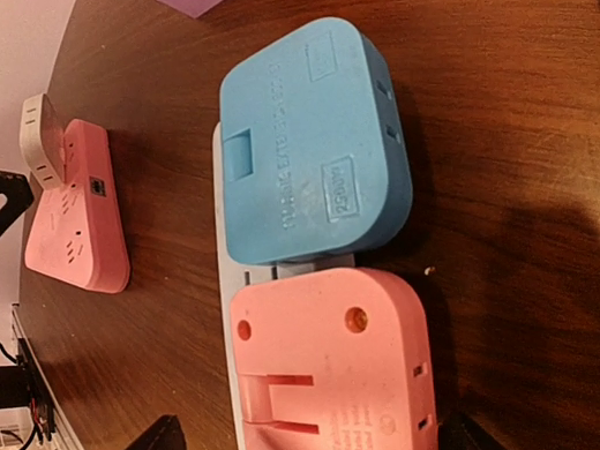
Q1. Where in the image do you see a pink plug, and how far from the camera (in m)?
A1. 328,388, 0.086 metres

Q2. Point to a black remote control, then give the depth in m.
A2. I don't see a black remote control.

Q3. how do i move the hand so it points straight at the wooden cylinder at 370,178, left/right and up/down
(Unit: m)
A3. I don't see the wooden cylinder anywhere in the frame.

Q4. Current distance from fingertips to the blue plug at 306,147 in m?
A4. I estimate 0.075 metres.

